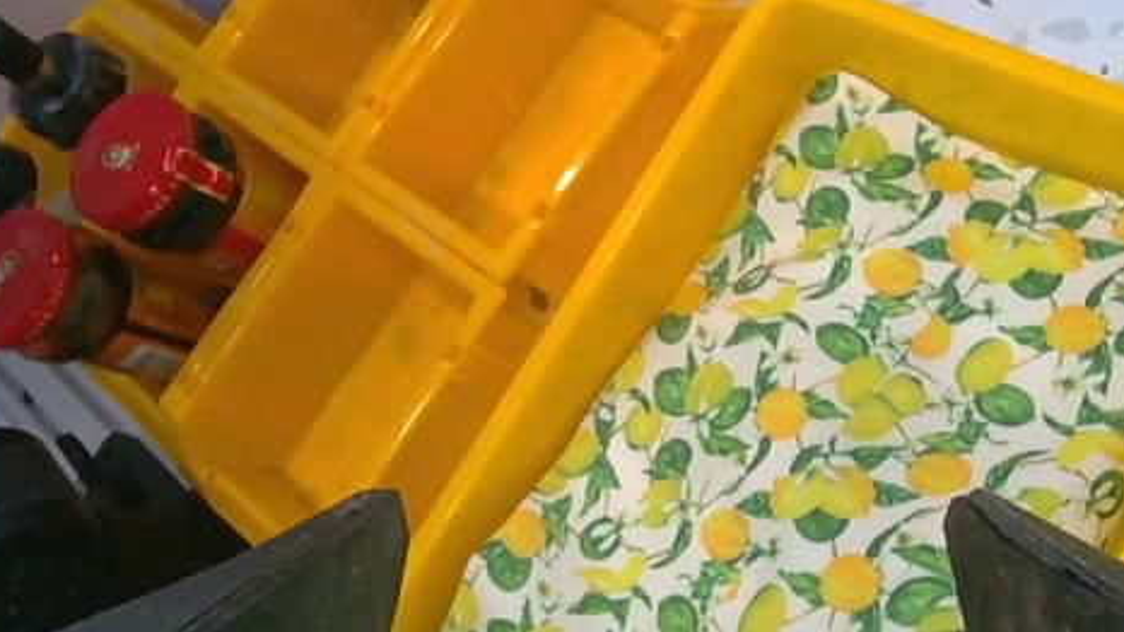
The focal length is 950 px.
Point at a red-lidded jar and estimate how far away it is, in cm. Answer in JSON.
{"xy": [47, 293], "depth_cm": 40.5}
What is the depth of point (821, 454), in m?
0.369
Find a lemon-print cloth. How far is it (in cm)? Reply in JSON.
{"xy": [712, 613], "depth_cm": 36.2}
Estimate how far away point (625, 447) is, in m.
0.419
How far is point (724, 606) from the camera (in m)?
0.361
